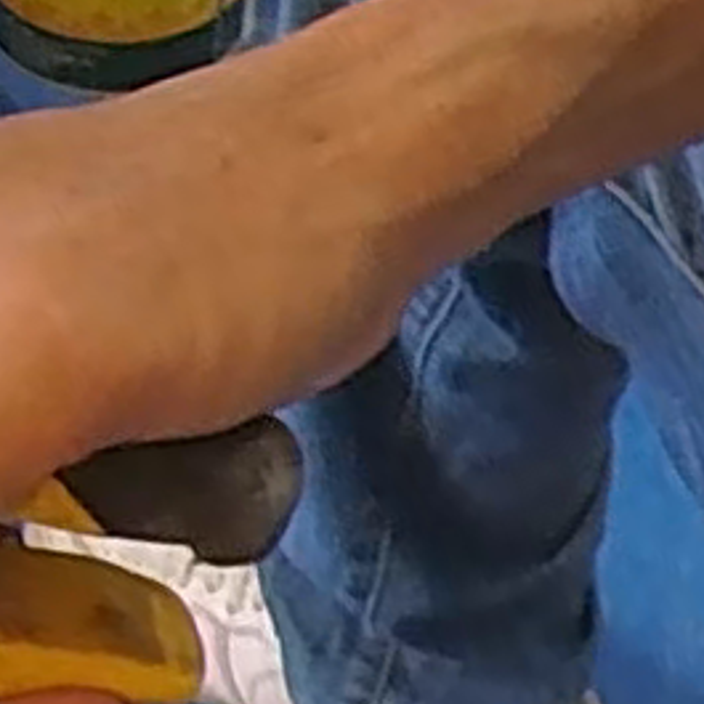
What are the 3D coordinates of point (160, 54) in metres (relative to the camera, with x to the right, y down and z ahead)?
(-0.109, -0.169, 0.957)

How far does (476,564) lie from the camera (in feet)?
1.852

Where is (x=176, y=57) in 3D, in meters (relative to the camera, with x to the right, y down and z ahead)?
(-0.100, -0.168, 0.962)

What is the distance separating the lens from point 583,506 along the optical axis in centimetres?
57.4

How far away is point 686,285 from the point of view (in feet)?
1.258

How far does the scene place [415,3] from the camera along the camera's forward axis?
0.235 m

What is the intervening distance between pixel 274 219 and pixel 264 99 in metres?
0.021

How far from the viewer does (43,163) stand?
206 mm

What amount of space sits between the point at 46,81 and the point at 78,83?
0.020 m

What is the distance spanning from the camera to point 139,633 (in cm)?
23.4

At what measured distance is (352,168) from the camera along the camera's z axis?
0.218m

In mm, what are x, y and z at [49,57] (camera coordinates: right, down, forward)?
(-171, -166, 947)

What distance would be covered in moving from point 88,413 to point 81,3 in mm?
757

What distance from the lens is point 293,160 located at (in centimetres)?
21.4

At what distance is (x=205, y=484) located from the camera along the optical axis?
21.5 centimetres
